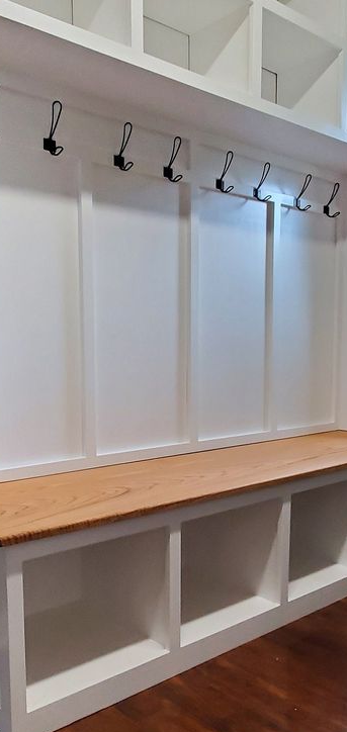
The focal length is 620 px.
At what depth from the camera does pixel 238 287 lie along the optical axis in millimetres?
2377

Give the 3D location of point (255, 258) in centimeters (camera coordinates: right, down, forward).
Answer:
(32, -40, 243)

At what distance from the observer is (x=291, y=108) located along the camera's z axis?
2.40 meters

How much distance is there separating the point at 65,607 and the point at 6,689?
0.62 meters

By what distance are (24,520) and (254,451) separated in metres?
1.12

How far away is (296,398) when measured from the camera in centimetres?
265

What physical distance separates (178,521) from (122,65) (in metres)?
1.17

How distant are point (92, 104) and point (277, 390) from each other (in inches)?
50.1

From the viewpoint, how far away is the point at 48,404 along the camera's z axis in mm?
1841

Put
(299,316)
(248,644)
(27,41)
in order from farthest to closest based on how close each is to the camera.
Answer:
(299,316) → (248,644) → (27,41)

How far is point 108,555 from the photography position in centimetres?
194

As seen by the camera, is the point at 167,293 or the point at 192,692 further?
the point at 167,293

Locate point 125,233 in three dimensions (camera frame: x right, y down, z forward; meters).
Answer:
(-0.15, -0.41, 2.02)

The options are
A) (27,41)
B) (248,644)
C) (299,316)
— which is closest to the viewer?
(27,41)

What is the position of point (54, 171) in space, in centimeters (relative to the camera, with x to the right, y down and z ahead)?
(-34, -55, 185)

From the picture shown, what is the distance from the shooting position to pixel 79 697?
1433 mm

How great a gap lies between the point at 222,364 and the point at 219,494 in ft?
2.51

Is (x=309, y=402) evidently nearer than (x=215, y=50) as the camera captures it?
No

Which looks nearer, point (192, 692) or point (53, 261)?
point (192, 692)

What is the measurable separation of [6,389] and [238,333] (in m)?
0.98

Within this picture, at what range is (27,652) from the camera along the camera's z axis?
1.65 m

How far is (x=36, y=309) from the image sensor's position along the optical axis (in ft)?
5.97

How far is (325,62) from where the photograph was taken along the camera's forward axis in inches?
91.1
